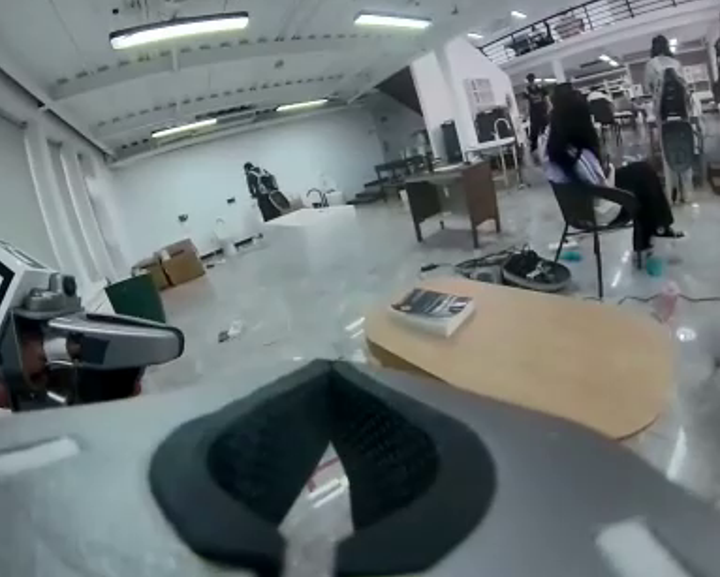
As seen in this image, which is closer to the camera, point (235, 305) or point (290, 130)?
point (235, 305)

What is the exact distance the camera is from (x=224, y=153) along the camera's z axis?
4.559m

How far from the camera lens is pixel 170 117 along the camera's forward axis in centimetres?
351.1

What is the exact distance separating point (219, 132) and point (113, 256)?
288.6 centimetres

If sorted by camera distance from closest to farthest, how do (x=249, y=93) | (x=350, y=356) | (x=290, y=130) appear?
(x=350, y=356) < (x=249, y=93) < (x=290, y=130)

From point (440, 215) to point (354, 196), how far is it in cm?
284.7

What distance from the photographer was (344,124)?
5.127 m

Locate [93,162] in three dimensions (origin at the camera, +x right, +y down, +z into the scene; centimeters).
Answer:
(-430.3, -179.4, 312.3)

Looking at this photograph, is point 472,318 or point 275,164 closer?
point 472,318

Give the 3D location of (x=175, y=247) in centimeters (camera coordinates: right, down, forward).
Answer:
(-306.2, -57.7, 415.2)

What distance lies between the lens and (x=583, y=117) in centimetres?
112.8

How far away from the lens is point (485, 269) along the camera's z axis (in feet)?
6.413

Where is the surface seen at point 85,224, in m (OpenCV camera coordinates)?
(-3.509, -0.627, 2.648)

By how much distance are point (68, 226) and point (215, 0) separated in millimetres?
2711

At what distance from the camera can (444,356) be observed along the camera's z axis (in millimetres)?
852

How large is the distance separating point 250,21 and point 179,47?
2.890ft

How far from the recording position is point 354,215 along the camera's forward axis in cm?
327.0

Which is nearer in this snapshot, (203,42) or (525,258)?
(525,258)

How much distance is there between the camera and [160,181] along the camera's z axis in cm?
424.1

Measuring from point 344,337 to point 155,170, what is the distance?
4.909 meters

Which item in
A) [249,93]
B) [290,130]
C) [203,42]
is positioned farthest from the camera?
[290,130]

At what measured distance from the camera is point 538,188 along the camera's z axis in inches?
144.41

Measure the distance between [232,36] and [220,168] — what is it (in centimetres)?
276.2
